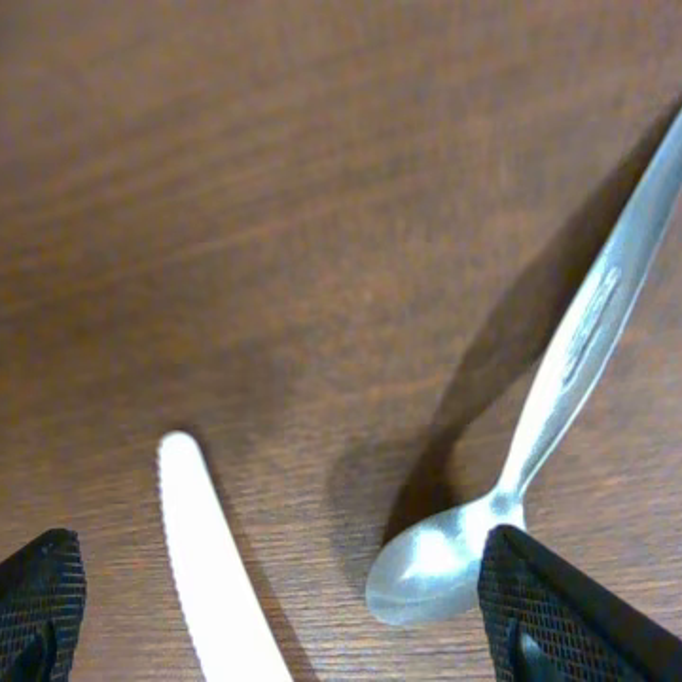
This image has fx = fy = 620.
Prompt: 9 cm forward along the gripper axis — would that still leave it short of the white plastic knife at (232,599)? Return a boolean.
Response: False

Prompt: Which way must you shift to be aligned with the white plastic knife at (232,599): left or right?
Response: Easy: left.

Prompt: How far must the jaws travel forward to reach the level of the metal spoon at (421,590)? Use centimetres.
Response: About 3.2 cm, forward only.

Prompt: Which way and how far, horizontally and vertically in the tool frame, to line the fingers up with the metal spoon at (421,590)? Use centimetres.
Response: Go 3.2 cm right and 4.2 cm down.

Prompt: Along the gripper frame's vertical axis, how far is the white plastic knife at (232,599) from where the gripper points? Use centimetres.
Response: The gripper should go 6.0 cm down.

